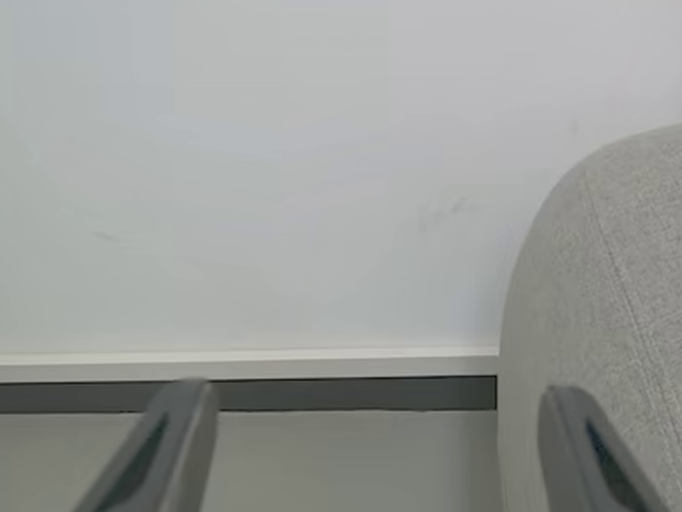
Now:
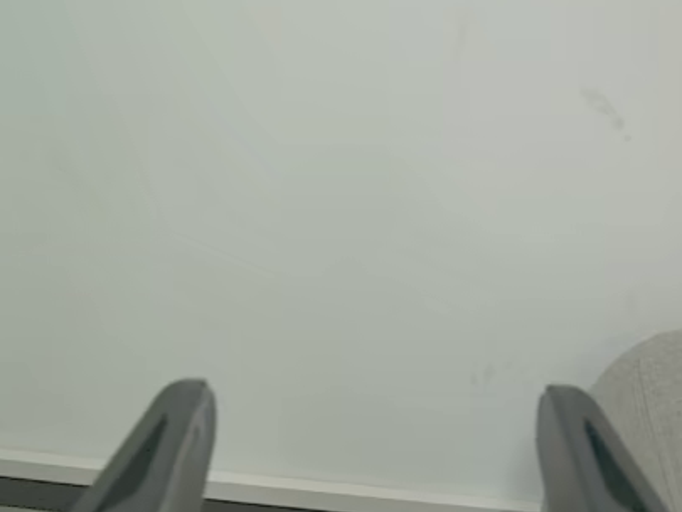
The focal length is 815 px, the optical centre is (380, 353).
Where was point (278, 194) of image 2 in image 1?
[194, 46]
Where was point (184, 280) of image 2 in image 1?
[108, 152]
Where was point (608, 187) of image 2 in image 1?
[540, 2]
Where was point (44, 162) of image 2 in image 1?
out of view
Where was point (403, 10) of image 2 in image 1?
out of view
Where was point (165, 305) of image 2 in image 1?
[92, 182]
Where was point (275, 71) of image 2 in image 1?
out of view
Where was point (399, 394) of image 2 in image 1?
[348, 251]
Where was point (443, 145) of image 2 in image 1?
out of view
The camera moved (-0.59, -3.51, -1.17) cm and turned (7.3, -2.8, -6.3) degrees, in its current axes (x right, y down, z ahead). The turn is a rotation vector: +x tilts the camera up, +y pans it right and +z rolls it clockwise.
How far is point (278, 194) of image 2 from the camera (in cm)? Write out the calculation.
In image 1: (194, 46)
Lens distortion: small
With the camera's turn undone = (194, 46) rotated by (-7.3, 2.8, 6.3) degrees = (269, 146)
Shift in y = 146 - 194 = -48 px
Pixels from centre = 146 - 353 = -207 px
Depth = (focal length · move down - pixels from centre · move ahead) / shift = (815 · (-3.51) - (-207) · (-1.17)) / (-48) = (-2860.65 - 242.19) / (-48) = -3102.84 / (-48) = 64.6 cm
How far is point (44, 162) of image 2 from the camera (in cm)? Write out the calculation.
In image 1: out of view, so can't triangulate
Estimated depth ≈ 66.7 cm
